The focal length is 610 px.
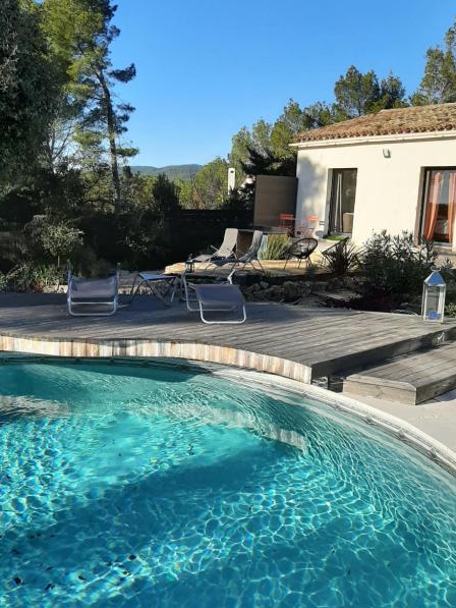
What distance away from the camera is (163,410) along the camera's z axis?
21.8 feet

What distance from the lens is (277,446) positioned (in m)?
5.82

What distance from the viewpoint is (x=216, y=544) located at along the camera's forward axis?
428 centimetres

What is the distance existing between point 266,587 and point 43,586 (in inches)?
54.6

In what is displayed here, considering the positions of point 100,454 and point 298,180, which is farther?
point 298,180

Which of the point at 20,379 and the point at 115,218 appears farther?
the point at 115,218

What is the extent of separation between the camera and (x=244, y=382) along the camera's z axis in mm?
7042

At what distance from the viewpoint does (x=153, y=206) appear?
1890cm

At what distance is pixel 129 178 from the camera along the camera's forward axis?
74.9 feet

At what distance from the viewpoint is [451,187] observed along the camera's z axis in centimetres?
1439

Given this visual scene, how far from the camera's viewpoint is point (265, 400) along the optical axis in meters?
6.64

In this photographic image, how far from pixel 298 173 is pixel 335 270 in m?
6.07

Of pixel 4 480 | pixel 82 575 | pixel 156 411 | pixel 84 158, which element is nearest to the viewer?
pixel 82 575

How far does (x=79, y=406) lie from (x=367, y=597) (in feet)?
13.0

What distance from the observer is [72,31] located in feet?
78.8

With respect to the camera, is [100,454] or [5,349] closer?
[100,454]

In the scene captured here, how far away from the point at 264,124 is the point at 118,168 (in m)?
22.9

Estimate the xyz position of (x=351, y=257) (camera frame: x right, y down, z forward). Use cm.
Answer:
(271, -103, 1331)

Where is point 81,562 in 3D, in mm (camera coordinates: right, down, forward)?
(-963, 1702, 4040)

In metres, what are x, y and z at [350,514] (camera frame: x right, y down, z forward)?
(0.93, 1.59, 4.65)

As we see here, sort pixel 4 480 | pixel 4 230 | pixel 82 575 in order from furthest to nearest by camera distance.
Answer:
1. pixel 4 230
2. pixel 4 480
3. pixel 82 575

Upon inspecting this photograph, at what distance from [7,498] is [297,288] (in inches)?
308

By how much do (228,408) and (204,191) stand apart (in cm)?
4589
